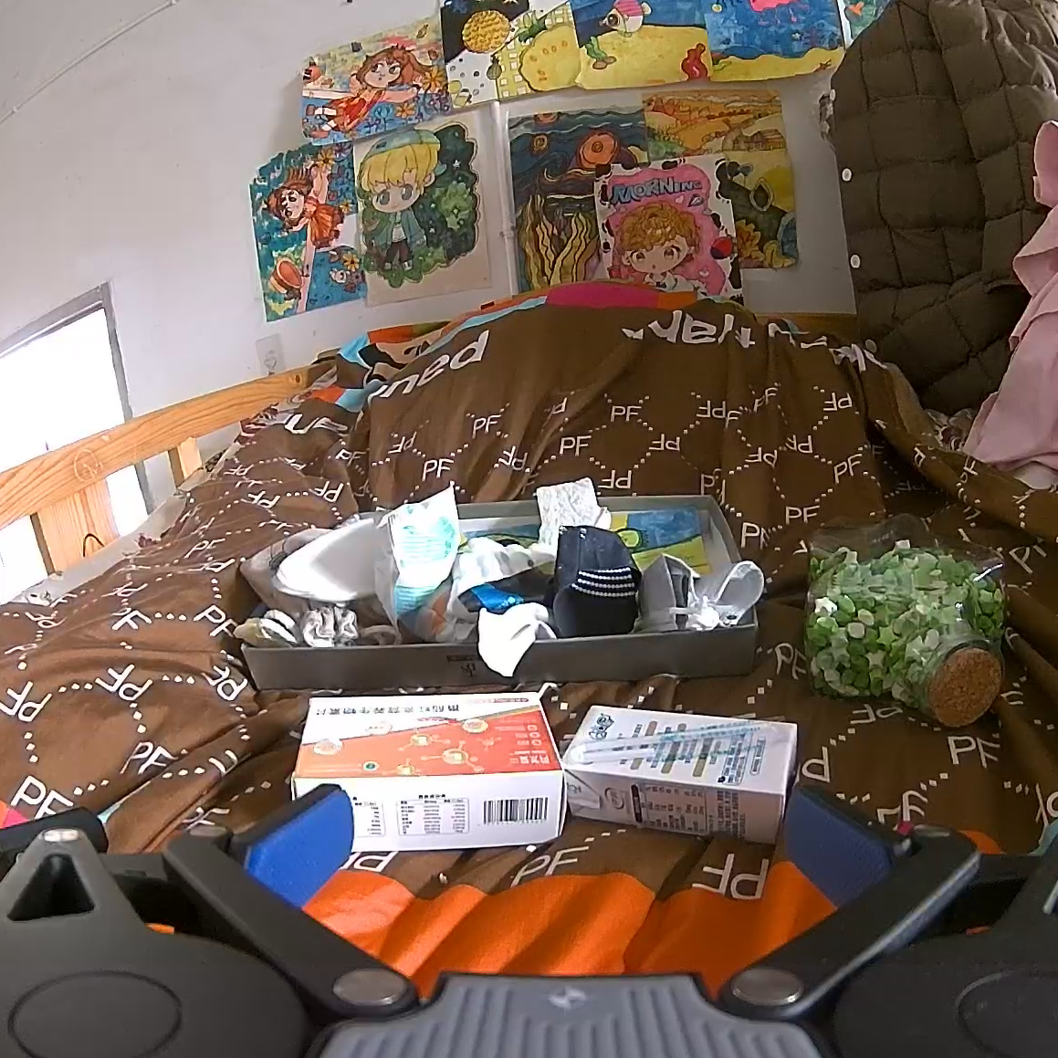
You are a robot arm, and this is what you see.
Operator: In normalised coordinates running from -1 at the left edge to +1 at the right edge, is the grey tray at 726,649's horizontal coordinate positive or negative?
Robot: positive
Operator: To slide the quilted brown coat at 969,200 toward the centre of the photo, which side of it should you push on, left or right?
Robot: right
